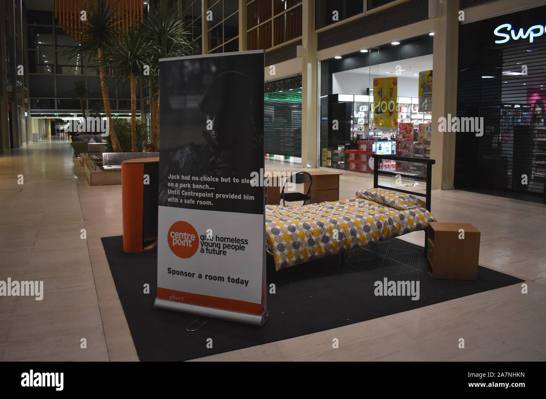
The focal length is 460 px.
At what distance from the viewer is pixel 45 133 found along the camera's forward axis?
173 feet

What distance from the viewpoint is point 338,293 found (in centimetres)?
359

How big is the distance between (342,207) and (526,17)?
5.39 m

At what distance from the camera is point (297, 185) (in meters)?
10.0

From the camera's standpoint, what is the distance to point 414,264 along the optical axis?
433 cm

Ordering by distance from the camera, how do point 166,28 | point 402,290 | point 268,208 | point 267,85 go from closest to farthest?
point 402,290, point 268,208, point 166,28, point 267,85

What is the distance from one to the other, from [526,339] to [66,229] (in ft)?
16.9

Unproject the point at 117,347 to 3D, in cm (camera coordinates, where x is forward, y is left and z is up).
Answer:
(271, 91, -87)

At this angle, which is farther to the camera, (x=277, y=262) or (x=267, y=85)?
(x=267, y=85)

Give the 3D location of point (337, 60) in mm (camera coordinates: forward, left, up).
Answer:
(12789, -1775, 3833)

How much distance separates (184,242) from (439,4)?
313 inches

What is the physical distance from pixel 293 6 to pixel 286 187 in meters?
7.42

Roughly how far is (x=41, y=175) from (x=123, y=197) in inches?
329

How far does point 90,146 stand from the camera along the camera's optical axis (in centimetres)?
1538

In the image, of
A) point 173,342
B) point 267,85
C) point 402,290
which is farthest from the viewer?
point 267,85

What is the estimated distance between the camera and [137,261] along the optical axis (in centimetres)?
443

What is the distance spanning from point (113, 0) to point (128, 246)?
1342 cm

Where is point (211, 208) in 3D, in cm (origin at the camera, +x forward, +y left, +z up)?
(305, 40, -6)

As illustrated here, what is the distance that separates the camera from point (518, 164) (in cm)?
801

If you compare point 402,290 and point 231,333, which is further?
point 402,290

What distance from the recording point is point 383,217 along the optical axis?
438cm

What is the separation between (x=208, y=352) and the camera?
2662 mm

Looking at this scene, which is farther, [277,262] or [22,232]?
[22,232]
